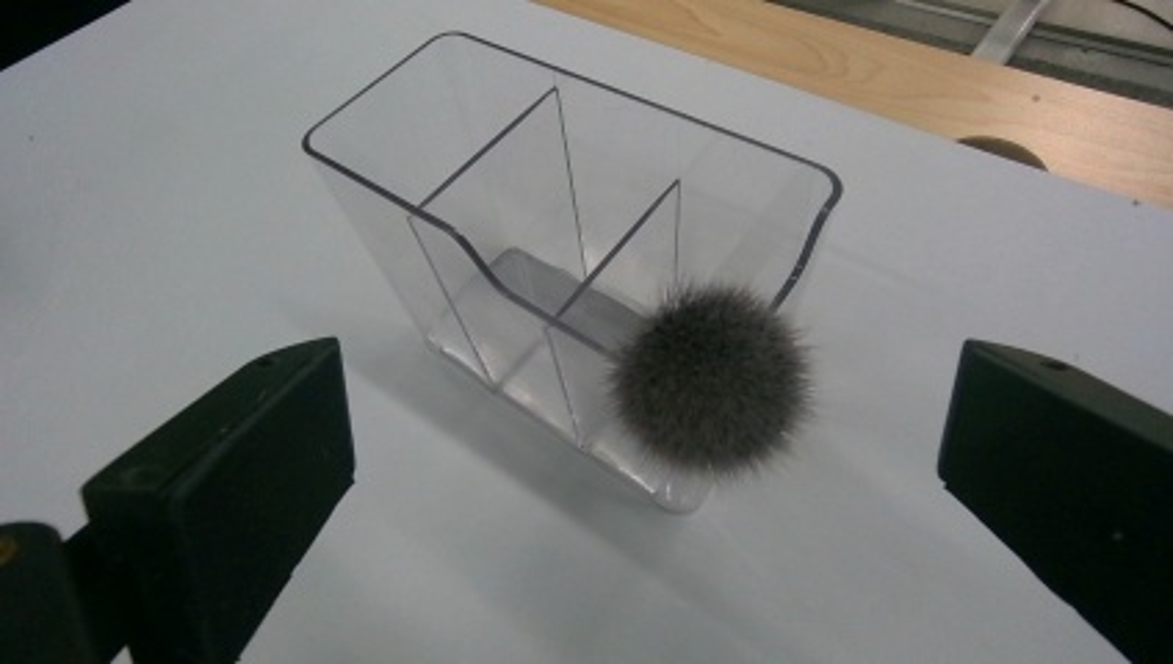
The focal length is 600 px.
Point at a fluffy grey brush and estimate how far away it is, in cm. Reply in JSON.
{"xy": [709, 383], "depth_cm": 8.0}
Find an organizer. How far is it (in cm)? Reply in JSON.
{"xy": [543, 200], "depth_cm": 19.9}
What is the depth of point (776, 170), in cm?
14.3
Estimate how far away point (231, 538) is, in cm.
6.4
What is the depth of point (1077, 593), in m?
0.073
